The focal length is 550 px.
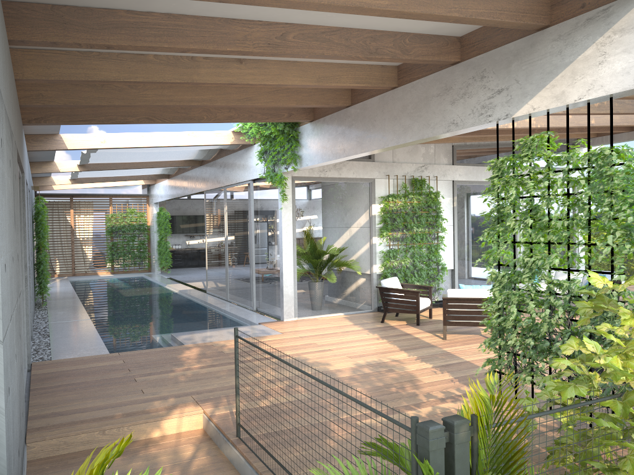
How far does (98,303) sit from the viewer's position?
529 inches

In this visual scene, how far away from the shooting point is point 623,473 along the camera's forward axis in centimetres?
261

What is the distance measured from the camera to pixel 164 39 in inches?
171

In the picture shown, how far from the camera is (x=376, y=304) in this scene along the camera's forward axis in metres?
10.9

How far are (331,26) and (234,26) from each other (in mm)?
934

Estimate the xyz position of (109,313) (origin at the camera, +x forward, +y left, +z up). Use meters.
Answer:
(11.85, 4.48, -1.65)

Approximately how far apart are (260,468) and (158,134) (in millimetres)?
7671

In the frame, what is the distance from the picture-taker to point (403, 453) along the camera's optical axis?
2.92m

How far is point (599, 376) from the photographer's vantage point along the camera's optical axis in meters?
2.79

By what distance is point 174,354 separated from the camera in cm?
758

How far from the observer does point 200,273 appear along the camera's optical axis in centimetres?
2092

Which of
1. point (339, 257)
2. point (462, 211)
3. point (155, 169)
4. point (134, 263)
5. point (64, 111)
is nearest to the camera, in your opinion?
point (64, 111)

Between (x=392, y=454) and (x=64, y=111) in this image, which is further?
(x=64, y=111)

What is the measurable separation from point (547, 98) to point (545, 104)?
58 millimetres

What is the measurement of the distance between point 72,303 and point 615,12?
12.5 m

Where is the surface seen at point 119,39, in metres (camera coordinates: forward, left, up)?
(4.19, 1.51, 1.51)

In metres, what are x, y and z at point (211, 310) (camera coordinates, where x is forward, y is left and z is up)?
(12.11, 2.33, -1.60)

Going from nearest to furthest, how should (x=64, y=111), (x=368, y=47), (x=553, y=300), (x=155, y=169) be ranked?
(x=553, y=300)
(x=368, y=47)
(x=64, y=111)
(x=155, y=169)

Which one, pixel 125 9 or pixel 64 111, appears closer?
pixel 125 9

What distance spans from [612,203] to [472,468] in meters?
2.78

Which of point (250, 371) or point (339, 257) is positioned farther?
point (339, 257)

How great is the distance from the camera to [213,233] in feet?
46.0

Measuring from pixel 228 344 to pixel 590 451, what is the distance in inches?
235
